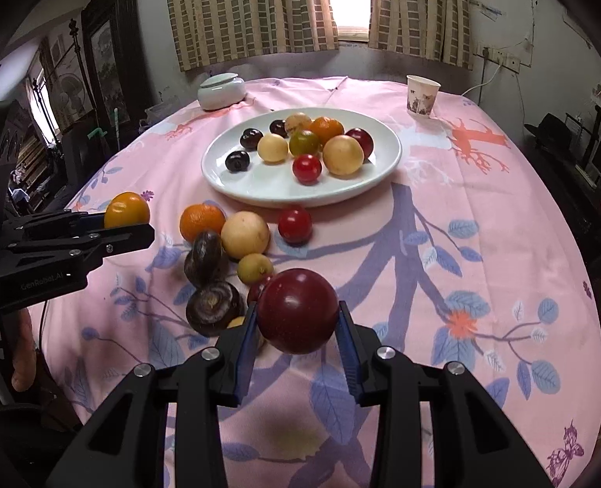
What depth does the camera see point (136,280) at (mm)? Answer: Close to 200mm.
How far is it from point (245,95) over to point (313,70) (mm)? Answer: 660mm or so.
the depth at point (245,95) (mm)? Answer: About 566mm from the camera.
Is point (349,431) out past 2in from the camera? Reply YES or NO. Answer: YES
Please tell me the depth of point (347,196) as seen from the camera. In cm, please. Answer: Around 21.6cm.
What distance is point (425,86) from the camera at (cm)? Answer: Roughly 34.1cm from the viewpoint.
